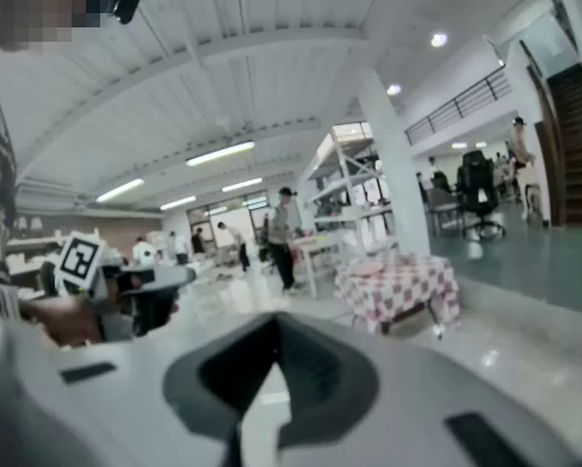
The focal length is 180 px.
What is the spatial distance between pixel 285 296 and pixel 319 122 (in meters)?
3.183

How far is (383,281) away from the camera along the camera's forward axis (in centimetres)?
105.1

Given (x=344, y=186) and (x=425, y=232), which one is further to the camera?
(x=344, y=186)

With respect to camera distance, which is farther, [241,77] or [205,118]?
[205,118]

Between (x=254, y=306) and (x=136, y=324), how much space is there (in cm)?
260.2

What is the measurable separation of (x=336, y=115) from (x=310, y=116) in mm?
614

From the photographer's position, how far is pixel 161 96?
142.1cm

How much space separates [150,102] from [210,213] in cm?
350.0

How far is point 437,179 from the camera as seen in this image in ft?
11.912

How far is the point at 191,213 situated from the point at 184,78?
3.978 meters

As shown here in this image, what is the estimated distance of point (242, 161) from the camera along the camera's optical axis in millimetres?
4254

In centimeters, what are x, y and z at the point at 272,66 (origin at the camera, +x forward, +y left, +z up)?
(155.6, 17.8, 189.4)

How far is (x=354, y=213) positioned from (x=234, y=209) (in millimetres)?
3741

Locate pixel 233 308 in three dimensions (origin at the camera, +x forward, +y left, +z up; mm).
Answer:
(2623, 897, -1196)

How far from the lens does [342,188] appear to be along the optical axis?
278.3cm

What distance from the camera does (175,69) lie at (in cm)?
100.9

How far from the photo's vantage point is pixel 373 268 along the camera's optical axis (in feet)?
4.173

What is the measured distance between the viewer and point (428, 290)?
3.161ft

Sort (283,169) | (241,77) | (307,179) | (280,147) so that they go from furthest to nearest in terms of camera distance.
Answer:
(283,169) → (280,147) → (307,179) → (241,77)

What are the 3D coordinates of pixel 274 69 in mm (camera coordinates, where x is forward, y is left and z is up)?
(1618, 156, 1900)

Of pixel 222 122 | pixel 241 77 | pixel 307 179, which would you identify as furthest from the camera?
pixel 307 179

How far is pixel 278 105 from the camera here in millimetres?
2391
